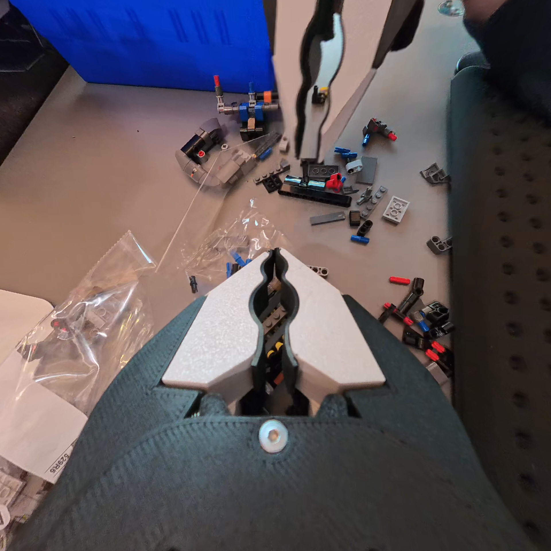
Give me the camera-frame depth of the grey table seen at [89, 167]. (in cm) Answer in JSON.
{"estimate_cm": 26.9}

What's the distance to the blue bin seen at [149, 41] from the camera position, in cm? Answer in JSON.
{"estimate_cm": 24.8}

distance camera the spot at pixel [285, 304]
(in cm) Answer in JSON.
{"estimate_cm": 10.8}

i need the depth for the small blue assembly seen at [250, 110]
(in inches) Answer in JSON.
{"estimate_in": 9.8}

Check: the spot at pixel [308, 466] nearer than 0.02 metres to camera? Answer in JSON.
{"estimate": false}

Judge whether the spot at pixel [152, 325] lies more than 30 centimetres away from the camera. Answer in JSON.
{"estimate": false}

